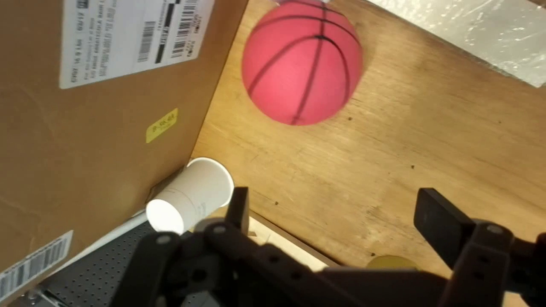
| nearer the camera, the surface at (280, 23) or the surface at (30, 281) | The surface at (280, 23) |
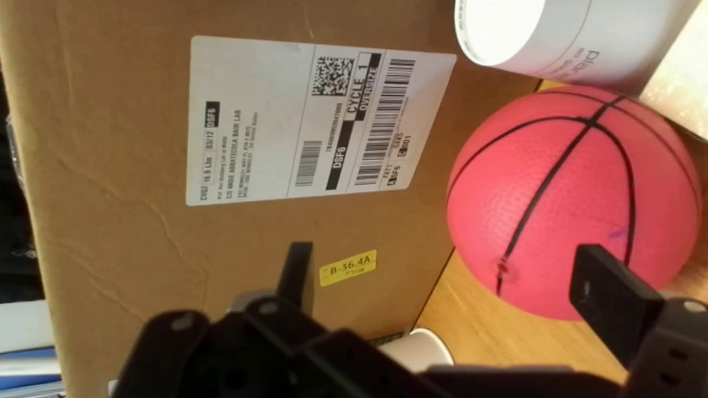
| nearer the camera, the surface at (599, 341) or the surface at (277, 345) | The surface at (277, 345) |
